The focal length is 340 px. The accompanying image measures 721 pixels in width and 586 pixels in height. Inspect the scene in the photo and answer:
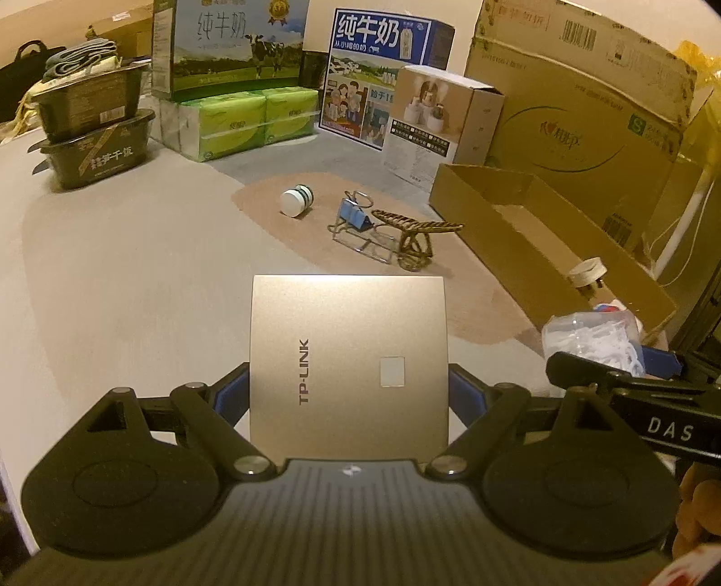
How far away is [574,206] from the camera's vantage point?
0.440 meters

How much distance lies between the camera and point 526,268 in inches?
12.54

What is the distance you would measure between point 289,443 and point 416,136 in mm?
475

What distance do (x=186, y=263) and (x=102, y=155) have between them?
11.61 inches

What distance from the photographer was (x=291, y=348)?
13.4cm

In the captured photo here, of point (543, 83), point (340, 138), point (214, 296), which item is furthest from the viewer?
point (340, 138)

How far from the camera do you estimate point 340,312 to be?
139 mm

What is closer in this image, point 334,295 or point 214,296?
point 334,295

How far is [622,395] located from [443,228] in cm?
23.4

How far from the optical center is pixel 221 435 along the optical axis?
0.222 feet

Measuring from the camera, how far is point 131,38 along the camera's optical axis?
0.735 meters

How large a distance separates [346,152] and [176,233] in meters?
0.360

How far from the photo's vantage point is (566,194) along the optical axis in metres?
0.480

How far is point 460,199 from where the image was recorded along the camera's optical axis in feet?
1.312

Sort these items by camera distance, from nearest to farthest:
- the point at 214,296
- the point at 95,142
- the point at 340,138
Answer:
the point at 214,296 → the point at 95,142 → the point at 340,138

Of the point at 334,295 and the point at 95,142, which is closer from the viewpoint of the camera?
the point at 334,295

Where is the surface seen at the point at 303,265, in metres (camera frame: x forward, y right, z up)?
(0.324, -0.055, 0.026)

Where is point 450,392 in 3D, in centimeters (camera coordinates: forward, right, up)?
(13.1, 3.7, -4.1)

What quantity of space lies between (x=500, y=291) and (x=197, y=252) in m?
0.323

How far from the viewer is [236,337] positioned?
247 mm

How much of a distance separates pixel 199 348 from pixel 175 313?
0.145 feet

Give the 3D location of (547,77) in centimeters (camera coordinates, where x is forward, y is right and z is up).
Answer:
(39.9, 30.4, 34.4)

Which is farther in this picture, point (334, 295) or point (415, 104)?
point (415, 104)
